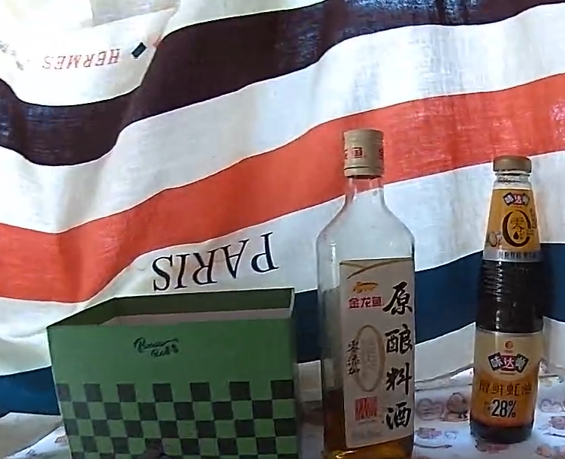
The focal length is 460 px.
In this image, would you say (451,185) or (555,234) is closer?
(555,234)

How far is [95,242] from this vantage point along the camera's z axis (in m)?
0.363

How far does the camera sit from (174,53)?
0.340 m

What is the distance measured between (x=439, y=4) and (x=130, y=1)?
289 millimetres

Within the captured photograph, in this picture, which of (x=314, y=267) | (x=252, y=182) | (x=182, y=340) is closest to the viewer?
(x=182, y=340)

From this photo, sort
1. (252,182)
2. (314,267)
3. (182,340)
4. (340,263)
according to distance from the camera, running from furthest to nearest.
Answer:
(252,182) → (314,267) → (340,263) → (182,340)

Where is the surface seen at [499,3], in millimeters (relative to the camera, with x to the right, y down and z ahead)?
(181, -217, 353)

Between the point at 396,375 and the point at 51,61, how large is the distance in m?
0.455

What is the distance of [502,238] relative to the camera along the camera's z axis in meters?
0.343

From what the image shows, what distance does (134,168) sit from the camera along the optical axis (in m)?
0.353

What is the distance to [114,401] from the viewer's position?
0.940ft

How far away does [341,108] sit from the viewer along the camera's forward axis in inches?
14.61

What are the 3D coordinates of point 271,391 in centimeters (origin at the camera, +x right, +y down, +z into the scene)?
(-0.9, 10.2, 28.1)

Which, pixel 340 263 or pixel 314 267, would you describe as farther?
pixel 314 267

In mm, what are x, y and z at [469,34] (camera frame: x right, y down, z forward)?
(157, -184, 369)

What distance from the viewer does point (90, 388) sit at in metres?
0.288

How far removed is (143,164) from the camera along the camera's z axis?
13.92 inches

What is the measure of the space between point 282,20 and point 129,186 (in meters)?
0.197

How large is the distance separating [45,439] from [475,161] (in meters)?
0.480

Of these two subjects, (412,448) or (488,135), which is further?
(488,135)

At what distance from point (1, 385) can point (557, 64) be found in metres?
0.539

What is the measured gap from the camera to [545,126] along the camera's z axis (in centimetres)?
33.5

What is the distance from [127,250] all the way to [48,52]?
0.807 feet
